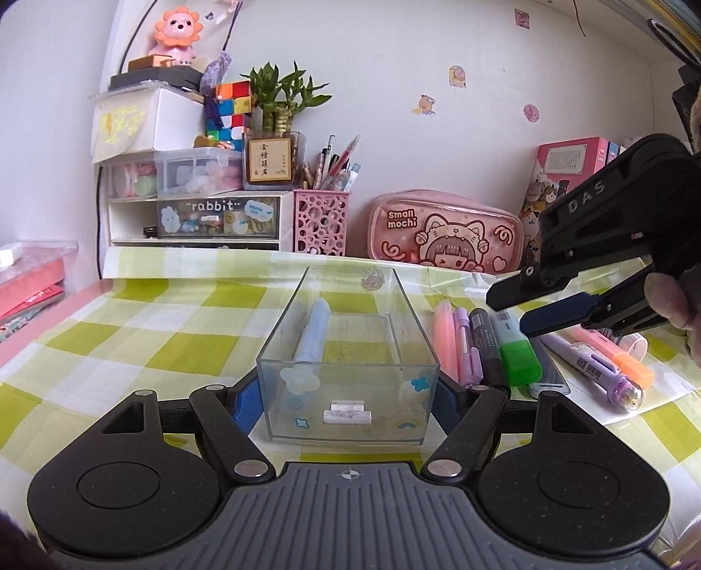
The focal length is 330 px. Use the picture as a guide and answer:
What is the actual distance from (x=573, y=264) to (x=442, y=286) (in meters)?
0.239

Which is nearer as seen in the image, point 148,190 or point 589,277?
point 148,190

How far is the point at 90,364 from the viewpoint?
0.562 feet

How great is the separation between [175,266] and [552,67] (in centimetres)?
64.9

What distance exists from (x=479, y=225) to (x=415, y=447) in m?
0.338

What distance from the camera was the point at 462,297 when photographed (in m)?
0.350

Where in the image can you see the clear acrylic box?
(346, 351)

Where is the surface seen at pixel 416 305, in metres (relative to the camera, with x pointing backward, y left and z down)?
(-0.317, -0.066, 0.009)

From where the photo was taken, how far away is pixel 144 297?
0.946 feet

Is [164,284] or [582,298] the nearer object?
[582,298]

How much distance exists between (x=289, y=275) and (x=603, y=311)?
0.278 metres

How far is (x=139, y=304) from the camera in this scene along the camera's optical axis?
0.273 m

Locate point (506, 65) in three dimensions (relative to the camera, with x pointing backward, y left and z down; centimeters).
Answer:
(-39.0, -25.6, -37.5)

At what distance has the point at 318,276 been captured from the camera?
33.6 cm

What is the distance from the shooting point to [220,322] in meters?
0.254

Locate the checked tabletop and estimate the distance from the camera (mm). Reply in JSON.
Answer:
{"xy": [132, 333], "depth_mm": 219}

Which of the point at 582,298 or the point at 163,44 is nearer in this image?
the point at 582,298

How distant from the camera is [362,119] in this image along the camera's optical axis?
1.402ft

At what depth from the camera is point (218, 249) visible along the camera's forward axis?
12.16 inches
